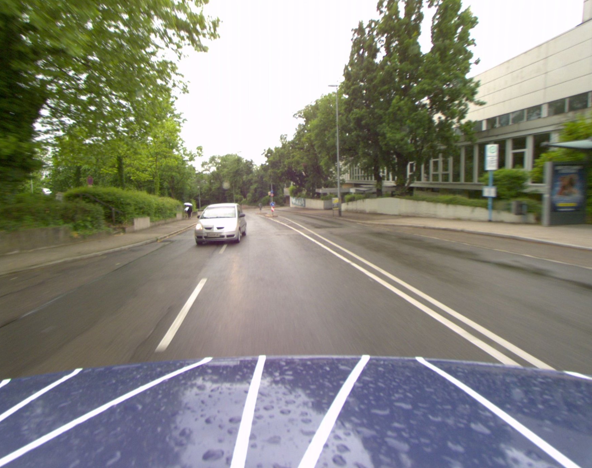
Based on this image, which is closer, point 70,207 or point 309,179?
point 70,207

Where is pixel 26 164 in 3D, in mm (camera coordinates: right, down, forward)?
(-8716, -2194, 8773)

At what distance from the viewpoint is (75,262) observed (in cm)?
833

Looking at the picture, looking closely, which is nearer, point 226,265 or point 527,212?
point 226,265

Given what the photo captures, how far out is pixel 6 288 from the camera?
6.12 m

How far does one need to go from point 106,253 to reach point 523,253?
12.4 meters

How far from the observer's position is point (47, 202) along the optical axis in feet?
36.5

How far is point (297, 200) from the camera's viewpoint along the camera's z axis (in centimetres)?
5838

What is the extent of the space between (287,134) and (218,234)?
43348 millimetres

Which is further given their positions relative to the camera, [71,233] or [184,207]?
[184,207]

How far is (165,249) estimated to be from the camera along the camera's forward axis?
11.5 meters

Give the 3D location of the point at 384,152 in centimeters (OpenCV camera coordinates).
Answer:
(626, -596, 2261)

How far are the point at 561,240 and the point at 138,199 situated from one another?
1844 cm

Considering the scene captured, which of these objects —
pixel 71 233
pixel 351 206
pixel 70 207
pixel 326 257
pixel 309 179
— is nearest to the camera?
pixel 326 257

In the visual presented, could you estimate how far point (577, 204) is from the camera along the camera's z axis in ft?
40.1

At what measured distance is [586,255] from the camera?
8.54 meters

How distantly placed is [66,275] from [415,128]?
17.8 metres

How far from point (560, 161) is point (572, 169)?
3.20 m

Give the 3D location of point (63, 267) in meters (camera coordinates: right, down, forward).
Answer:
(-6.45, 0.92, 7.91)

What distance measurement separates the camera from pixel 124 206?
15.2 meters

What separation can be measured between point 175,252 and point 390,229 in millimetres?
10630

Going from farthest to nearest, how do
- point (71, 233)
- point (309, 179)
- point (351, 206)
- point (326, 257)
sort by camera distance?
point (309, 179) → point (351, 206) → point (71, 233) → point (326, 257)

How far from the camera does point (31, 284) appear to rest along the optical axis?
6.36m
